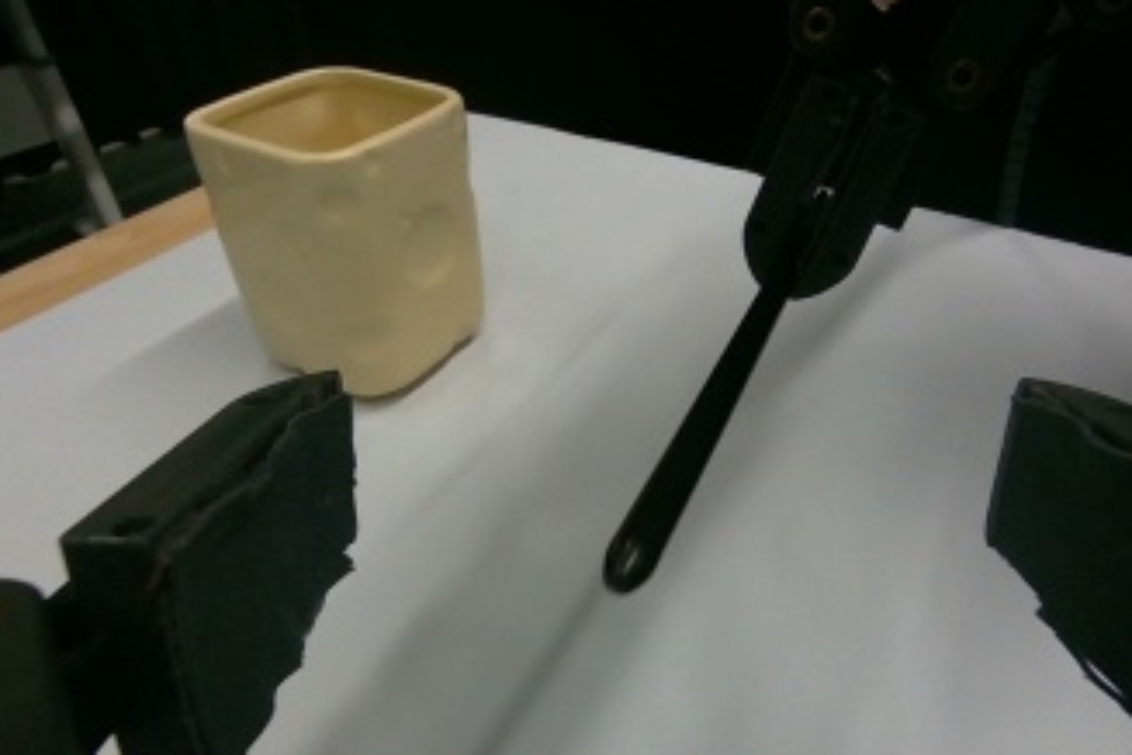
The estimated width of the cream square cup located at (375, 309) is 10.0 centimetres.
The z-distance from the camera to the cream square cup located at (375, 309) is 28.8 centimetres.
